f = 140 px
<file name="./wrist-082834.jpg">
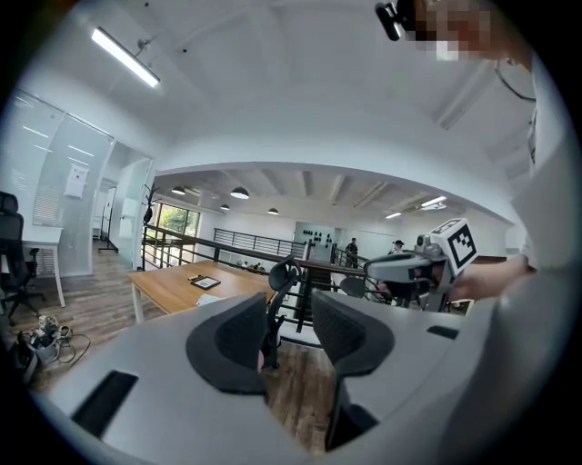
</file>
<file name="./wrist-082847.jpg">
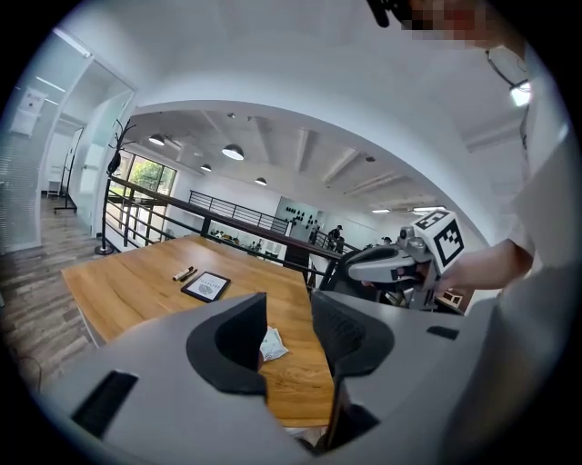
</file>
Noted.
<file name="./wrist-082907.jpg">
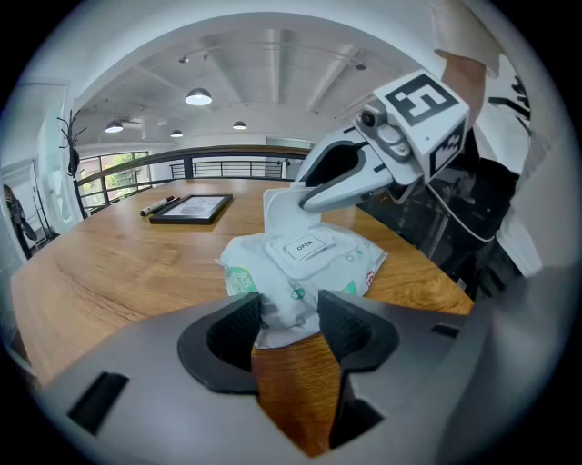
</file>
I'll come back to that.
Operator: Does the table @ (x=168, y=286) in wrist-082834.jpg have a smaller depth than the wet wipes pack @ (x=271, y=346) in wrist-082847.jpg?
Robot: no
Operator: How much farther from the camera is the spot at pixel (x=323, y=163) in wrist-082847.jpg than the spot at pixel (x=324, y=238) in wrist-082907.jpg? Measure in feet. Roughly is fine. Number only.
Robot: 17
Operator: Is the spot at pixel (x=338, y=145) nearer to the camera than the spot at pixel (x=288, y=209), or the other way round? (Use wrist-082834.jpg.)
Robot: spot at pixel (x=338, y=145)
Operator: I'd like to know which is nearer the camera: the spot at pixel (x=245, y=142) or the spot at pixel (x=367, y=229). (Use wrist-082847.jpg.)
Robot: spot at pixel (x=245, y=142)
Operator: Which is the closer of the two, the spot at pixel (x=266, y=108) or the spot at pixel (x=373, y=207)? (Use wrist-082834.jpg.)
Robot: spot at pixel (x=266, y=108)
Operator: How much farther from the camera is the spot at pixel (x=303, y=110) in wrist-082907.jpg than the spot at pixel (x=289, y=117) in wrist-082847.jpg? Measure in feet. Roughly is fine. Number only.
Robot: 13
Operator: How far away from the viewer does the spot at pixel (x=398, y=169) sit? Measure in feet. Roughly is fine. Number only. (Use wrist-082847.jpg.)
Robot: 4
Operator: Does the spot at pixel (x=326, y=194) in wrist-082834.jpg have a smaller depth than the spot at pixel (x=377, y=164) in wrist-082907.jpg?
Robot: no
